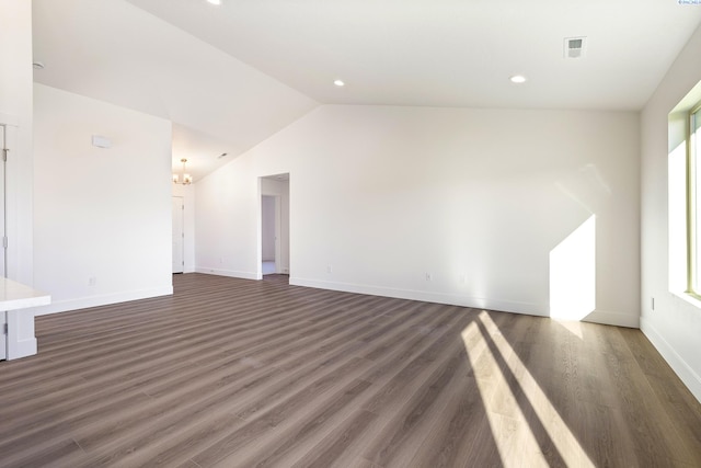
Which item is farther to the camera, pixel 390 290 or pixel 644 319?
pixel 390 290

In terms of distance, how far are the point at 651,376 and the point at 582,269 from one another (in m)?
1.89

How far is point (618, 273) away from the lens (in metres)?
4.30

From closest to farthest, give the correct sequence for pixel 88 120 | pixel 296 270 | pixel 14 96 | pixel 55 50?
pixel 14 96
pixel 55 50
pixel 88 120
pixel 296 270

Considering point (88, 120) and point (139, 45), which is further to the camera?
point (88, 120)

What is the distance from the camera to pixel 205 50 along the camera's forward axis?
4.39 m

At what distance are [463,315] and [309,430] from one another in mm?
3310

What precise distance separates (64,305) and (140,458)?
4330 millimetres

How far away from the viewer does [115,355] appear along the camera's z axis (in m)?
3.22

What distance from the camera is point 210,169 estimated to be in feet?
28.7

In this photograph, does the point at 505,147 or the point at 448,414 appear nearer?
the point at 448,414

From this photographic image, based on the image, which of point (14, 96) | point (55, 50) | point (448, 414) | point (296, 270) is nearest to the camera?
point (448, 414)

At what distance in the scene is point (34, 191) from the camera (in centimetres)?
462

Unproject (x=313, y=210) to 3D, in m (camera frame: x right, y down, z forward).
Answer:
(-0.74, -0.47, 6.93)

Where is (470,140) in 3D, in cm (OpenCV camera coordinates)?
(183, -142, 521)

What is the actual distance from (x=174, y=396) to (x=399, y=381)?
166 centimetres

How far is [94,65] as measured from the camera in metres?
4.35

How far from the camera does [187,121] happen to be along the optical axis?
6.05 m

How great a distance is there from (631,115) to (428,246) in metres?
3.07

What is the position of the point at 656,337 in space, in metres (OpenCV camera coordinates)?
(3.12, 1.05, 3.48)

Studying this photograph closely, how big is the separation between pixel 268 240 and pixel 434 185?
29.4 ft

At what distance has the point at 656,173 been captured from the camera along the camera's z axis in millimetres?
3504

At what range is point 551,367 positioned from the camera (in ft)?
9.89
